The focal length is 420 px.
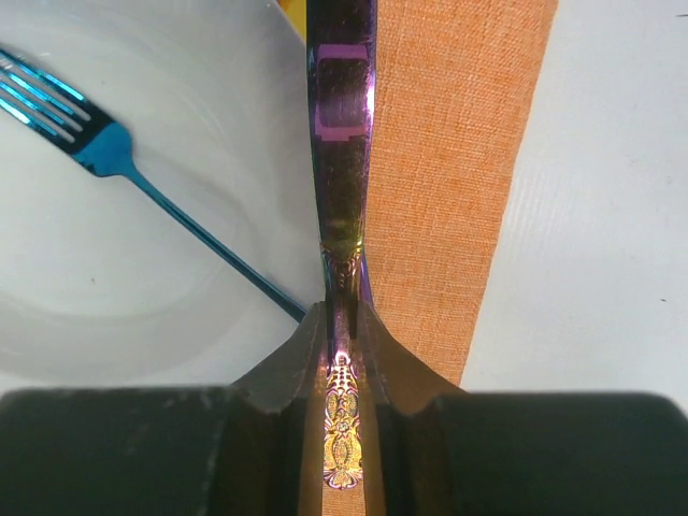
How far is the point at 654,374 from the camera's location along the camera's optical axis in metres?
0.296

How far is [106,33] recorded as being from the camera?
157 mm

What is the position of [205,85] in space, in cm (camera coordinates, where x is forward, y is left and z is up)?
(17.3, 5.8, 7.4)

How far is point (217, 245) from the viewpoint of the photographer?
0.194 meters

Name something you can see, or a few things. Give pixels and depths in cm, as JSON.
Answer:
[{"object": "iridescent purple-and-gold knife", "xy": [342, 129], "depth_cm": 11.6}]

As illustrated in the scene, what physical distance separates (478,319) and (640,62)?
0.530ft

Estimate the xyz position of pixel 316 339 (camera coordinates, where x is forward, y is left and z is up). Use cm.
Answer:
(10.8, 0.7, -1.9)

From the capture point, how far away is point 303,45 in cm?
17.8

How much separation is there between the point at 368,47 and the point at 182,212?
0.116 metres

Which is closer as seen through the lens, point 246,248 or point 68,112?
point 68,112

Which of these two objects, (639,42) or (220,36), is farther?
(639,42)

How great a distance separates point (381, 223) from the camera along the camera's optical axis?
8.41 inches

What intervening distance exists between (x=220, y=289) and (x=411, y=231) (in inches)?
3.93

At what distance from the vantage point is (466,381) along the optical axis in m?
0.259

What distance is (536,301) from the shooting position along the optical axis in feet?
0.826

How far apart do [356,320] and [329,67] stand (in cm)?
7.6

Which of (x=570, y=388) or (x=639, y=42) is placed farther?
(x=570, y=388)

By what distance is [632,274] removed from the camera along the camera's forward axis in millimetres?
263
